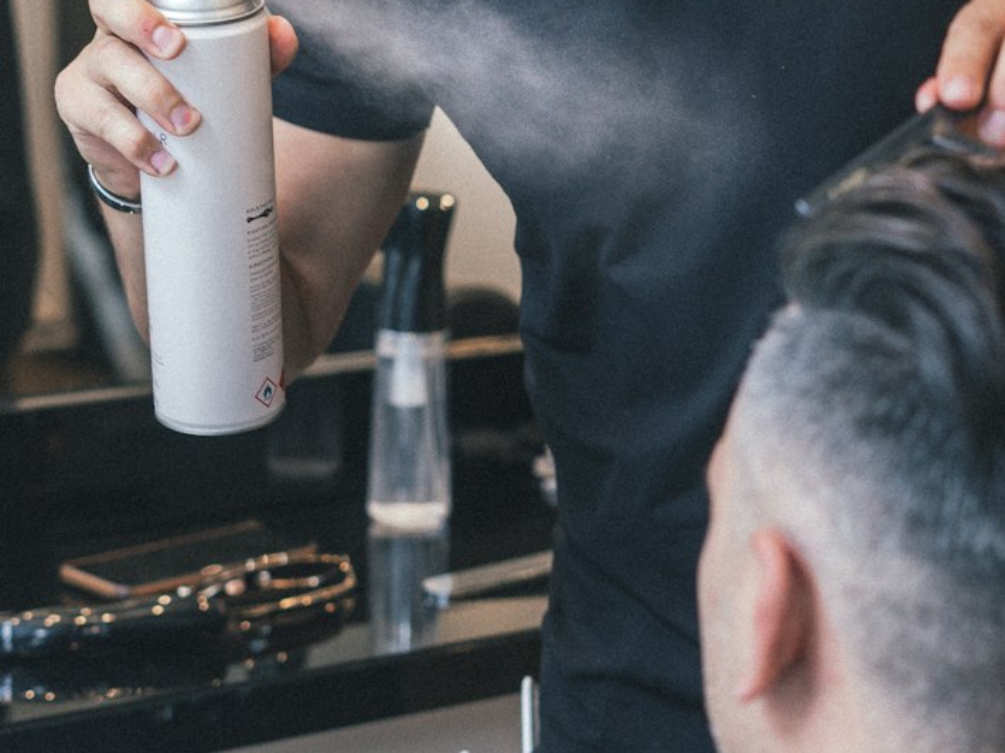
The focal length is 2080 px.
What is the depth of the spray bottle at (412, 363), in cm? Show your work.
Edges: (414, 194), (408, 534)
Physical span ~ 31.8 cm
Span in the image = sqrt((414 - 408)**2 + (534 - 194)**2) = 340 px
Distance = focal length * physical span / span in the image = 2080 * 31.8 / 340 = 194.5 cm
